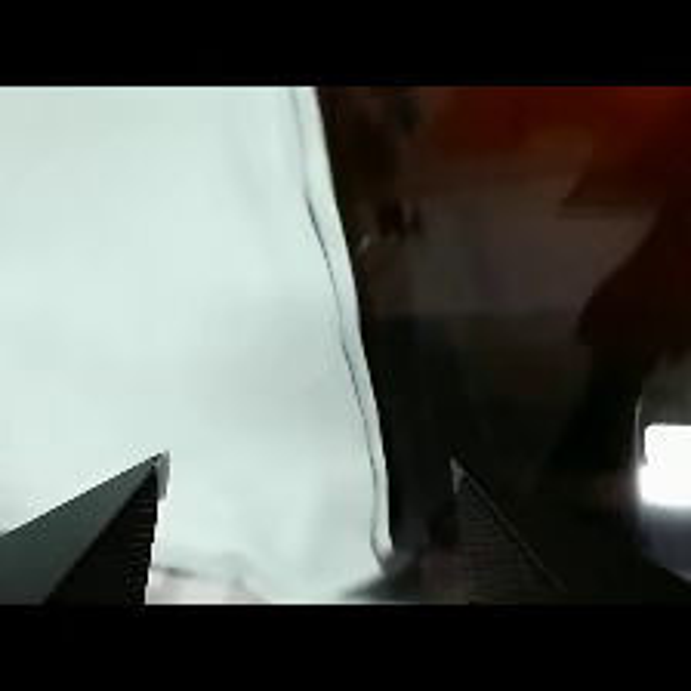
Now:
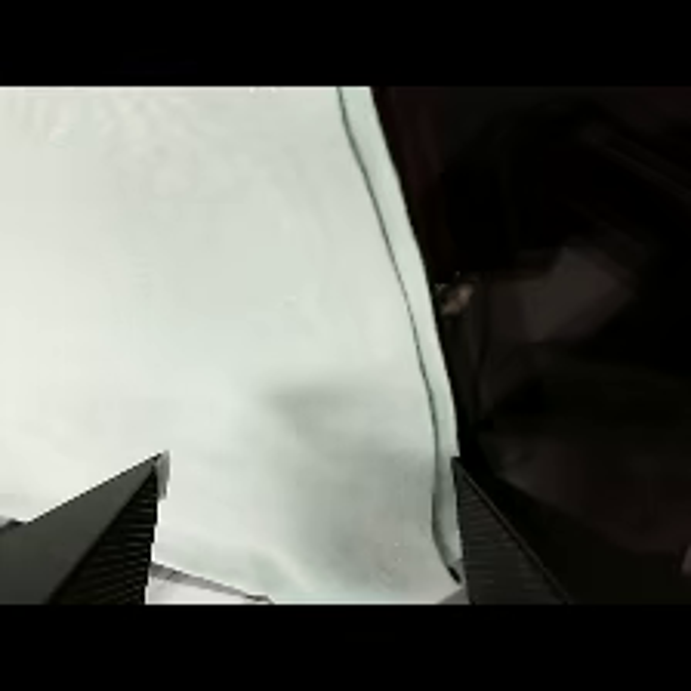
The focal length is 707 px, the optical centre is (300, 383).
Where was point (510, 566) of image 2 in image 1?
on the gripper
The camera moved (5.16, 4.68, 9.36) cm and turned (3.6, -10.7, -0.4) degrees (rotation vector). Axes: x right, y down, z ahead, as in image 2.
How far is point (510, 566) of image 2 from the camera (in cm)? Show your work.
In image 1: it moves with the camera, so can't triangulate
Depth by eye ≈ 15.2 cm
